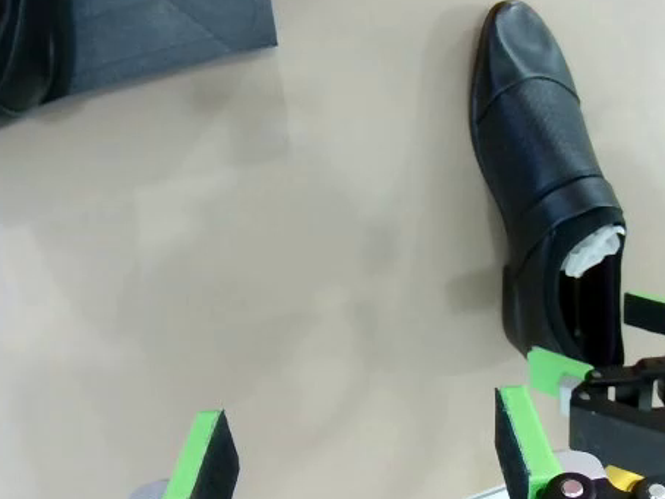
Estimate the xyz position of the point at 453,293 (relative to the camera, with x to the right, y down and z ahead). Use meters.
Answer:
(0.091, 0.033, 0.395)

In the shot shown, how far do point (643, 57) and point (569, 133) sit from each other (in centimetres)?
16.0

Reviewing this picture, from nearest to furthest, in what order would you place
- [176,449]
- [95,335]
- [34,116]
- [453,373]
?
[34,116] < [95,335] < [176,449] < [453,373]

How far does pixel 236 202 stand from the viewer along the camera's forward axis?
0.358 meters

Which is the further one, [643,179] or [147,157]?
[643,179]

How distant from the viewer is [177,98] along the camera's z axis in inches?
13.38

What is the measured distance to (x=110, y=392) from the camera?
364 millimetres

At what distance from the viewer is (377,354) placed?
393mm

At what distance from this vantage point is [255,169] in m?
0.357

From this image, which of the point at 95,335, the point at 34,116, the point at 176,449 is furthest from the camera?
the point at 176,449

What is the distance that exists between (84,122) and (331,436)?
0.972ft

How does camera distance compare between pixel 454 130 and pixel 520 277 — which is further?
pixel 454 130

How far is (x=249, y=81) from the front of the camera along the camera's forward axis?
346 mm

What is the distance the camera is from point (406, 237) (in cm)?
38.2

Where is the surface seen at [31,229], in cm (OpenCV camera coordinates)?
(-21.3, -1.6, 33.6)

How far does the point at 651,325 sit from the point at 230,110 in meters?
0.304

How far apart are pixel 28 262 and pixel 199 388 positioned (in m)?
0.156

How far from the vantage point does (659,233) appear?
42.1cm

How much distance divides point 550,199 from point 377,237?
0.125m

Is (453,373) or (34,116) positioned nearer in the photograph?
(34,116)

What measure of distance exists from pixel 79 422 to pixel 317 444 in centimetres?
18.7

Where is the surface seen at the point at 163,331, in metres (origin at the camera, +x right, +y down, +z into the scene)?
(-0.121, 0.058, 0.364)

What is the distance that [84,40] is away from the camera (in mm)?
263
